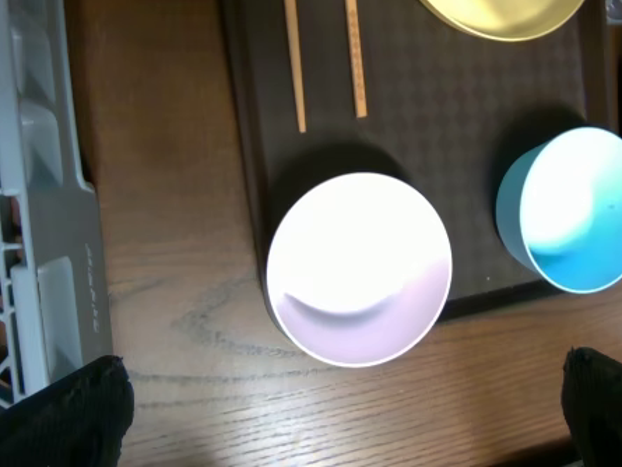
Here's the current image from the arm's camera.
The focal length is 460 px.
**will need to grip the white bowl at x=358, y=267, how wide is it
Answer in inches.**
4.7 in

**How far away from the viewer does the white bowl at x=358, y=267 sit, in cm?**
32.4 cm

